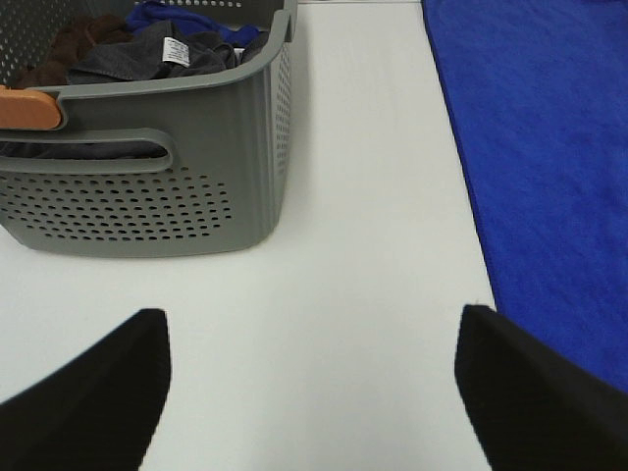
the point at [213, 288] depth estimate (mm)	399
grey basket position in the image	[148, 187]
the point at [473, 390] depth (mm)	111
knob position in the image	no knob in this image
